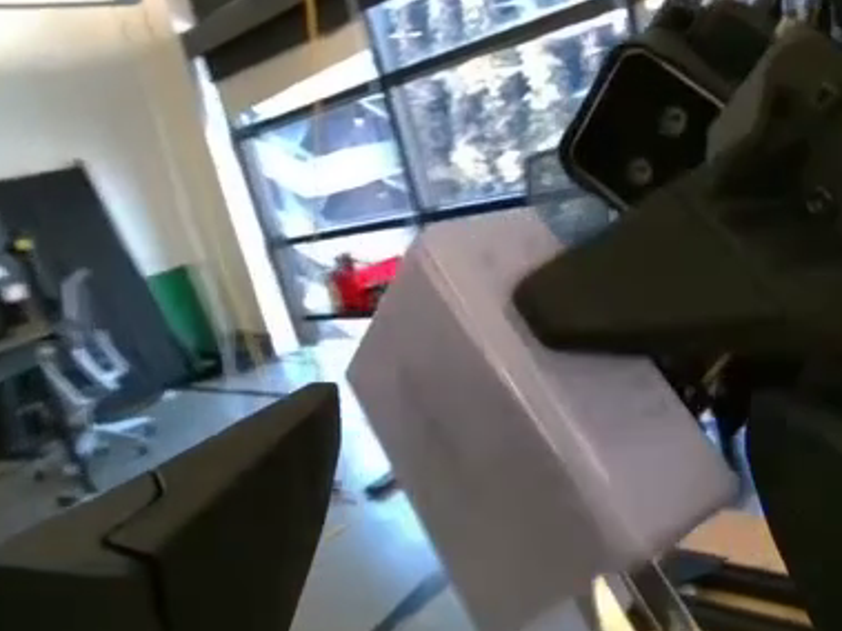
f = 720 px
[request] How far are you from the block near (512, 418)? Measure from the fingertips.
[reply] approximately 11 mm
